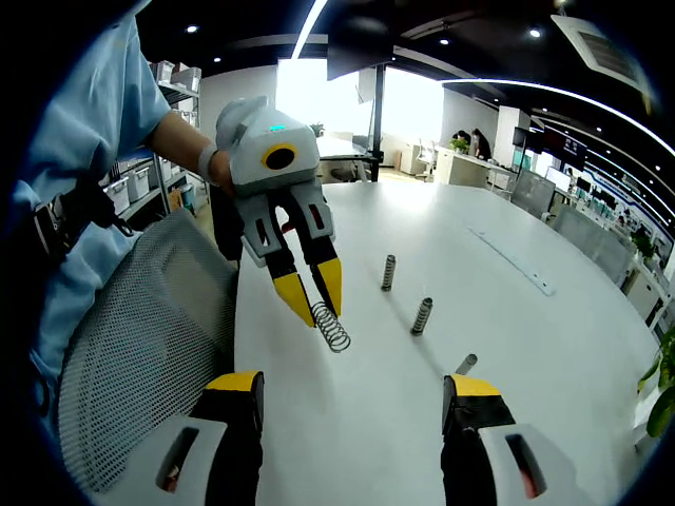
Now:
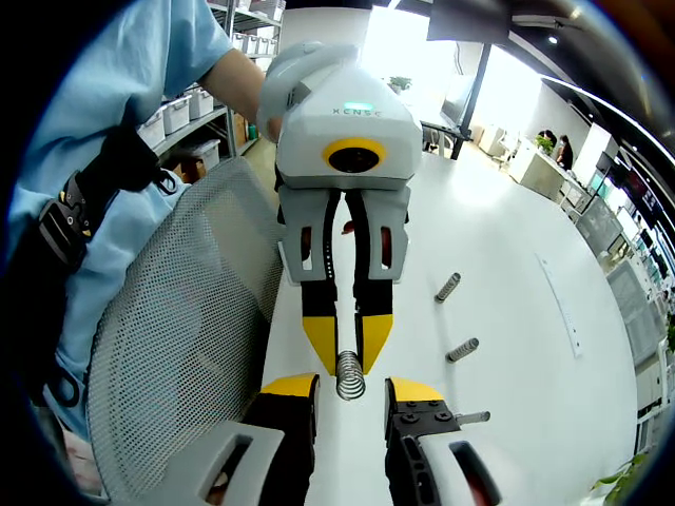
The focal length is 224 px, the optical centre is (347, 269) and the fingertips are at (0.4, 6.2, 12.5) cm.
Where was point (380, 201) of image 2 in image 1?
[302, 189]
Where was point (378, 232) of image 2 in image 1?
[307, 209]
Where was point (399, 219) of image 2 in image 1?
[319, 198]
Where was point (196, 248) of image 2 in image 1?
[156, 288]
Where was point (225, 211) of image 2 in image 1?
[176, 257]
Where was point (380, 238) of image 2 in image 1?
[310, 212]
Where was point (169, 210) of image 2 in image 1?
[129, 248]
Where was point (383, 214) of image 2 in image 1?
[307, 197]
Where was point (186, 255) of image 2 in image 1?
[147, 292]
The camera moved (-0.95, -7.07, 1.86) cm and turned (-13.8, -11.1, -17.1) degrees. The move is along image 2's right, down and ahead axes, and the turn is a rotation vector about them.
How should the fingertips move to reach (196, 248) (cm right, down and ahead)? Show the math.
Same point in image 1: (156, 288)
Lens distortion: too large to triangulate
Estimated depth ≈ 21.6 cm
Right of the camera ≈ -17.5 cm
Down from the camera ≈ -2.5 cm
From the fingertips = (right, down, depth) - fingertips = (-17.5, -2.5, 21.6) - (0.4, 6.2, 12.5) = (-17.9, -8.7, 9.1) cm
If I closed now, would that point be between the fingertips? no
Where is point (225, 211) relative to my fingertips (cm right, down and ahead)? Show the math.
Same point in image 1: (176, 257)
Lens distortion: too large to triangulate
Estimated depth ≈ 25.7 cm
Right of the camera ≈ -16.2 cm
Down from the camera ≈ -7.7 cm
From the fingertips = (right, down, depth) - fingertips = (-16.2, -7.7, 25.7) - (0.4, 6.2, 12.5) = (-16.6, -13.9, 13.2) cm
If I closed now, would that point be between the fingertips? no
